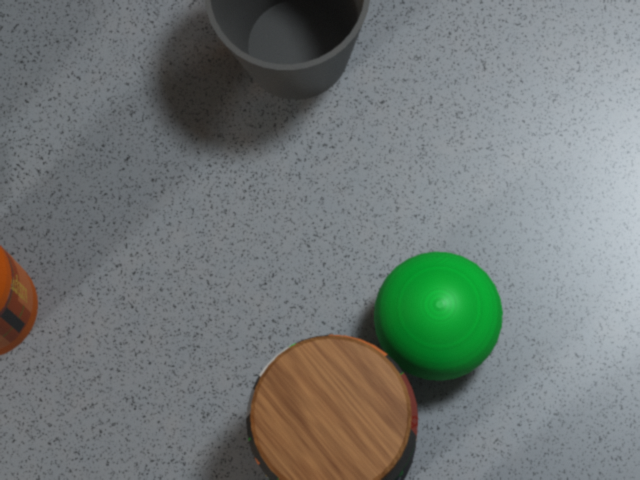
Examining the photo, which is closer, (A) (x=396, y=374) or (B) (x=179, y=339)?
(A) (x=396, y=374)

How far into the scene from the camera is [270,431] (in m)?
0.922

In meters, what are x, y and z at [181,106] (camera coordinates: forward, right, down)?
(1.065, -0.076, -0.073)

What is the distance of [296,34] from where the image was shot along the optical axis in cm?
106.7

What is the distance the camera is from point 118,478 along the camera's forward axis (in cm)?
102.3

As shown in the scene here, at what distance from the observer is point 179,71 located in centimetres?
106.9

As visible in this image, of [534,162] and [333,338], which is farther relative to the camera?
[534,162]

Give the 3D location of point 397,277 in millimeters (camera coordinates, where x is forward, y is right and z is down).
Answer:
(986, 40, 19)

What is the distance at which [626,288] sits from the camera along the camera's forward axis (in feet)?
3.395

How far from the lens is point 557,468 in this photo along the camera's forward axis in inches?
40.00

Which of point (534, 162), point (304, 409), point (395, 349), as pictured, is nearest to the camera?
point (304, 409)

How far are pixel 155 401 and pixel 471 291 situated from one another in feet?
0.602

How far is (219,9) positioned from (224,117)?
0.273 ft

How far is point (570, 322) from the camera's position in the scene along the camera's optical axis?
40.63 inches

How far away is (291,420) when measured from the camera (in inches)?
36.33

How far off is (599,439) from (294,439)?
187mm

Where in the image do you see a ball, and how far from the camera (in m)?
(438,315), 0.968 m

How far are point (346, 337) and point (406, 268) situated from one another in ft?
0.233
